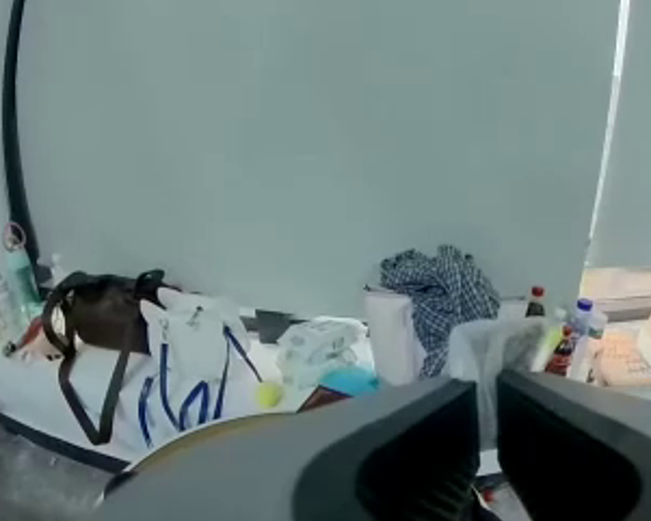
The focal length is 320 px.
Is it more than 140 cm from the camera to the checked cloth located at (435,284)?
no

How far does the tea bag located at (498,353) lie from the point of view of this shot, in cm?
9.9 cm

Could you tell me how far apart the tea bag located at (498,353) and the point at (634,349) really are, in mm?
977 mm

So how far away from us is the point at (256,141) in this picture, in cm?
74.8 cm

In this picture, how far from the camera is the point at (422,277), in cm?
66.9 cm

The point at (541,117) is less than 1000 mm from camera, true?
yes

